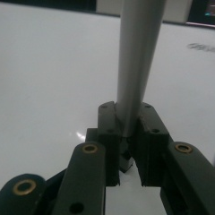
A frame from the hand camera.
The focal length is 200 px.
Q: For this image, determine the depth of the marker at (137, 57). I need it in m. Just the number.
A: 0.063
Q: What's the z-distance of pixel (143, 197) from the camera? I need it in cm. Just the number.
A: 12.2
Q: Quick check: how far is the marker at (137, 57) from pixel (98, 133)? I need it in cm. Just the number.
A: 3.4
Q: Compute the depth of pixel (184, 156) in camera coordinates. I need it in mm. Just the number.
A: 67
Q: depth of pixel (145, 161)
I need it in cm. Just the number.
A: 7.9
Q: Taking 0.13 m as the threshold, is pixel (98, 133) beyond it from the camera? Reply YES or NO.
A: NO
